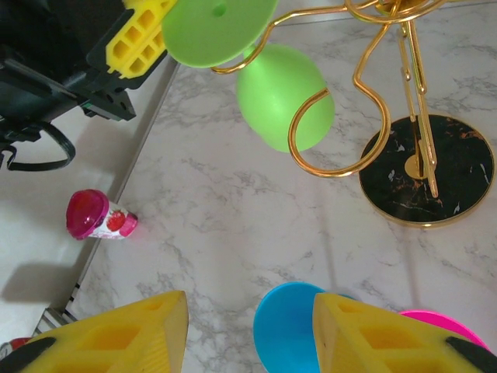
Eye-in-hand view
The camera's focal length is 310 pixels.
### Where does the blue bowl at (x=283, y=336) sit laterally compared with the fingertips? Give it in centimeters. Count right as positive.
+3.0

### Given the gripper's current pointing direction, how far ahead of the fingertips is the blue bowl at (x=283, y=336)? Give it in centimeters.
12.5

